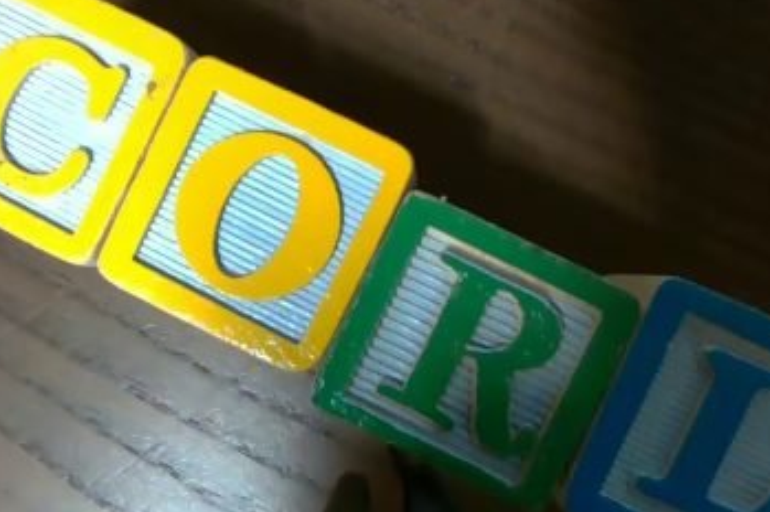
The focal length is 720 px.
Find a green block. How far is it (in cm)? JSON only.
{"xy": [484, 334], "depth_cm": 8.1}
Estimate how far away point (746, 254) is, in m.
0.11
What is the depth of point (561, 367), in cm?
8.0
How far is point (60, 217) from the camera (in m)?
0.09
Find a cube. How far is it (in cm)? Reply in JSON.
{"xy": [729, 460], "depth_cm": 7.9}
